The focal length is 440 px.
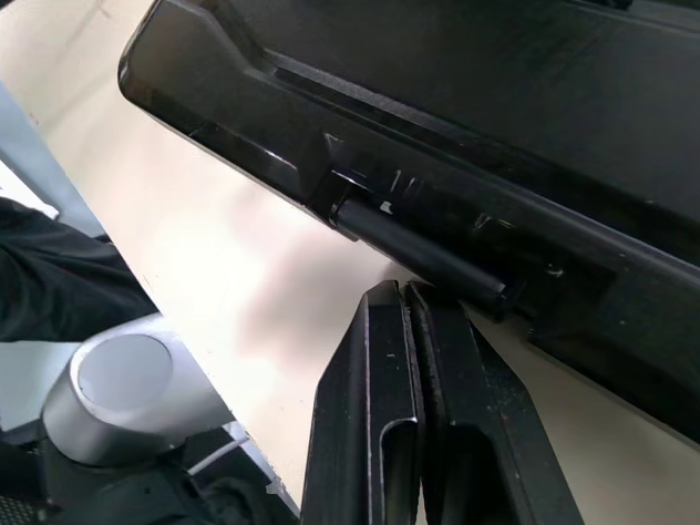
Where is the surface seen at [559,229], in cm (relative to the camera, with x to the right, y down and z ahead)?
(3.1, -0.5, 6.6)

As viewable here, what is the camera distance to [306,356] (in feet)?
0.367

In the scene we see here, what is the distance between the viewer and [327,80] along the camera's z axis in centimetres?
8.0

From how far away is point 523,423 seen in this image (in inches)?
2.29

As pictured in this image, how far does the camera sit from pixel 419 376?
6.4 centimetres

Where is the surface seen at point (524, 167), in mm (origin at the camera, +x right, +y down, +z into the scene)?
(27, -15, 67)

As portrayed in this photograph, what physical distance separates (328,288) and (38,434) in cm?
24.4

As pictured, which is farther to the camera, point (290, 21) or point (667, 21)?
point (290, 21)

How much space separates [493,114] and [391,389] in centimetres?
4.5

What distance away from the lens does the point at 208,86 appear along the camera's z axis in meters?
0.088

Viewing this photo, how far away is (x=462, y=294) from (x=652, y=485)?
44mm

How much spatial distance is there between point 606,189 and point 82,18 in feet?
0.747

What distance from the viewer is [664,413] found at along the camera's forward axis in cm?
6.4

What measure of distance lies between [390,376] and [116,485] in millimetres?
254

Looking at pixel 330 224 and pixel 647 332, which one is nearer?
pixel 647 332

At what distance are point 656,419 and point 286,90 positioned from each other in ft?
0.269

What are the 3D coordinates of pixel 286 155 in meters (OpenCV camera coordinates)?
(-0.012, -0.020, 0.081)

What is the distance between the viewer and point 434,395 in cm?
6.2

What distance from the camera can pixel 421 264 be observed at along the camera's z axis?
0.248ft

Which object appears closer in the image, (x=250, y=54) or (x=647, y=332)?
(x=647, y=332)

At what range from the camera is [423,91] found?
0.074 m
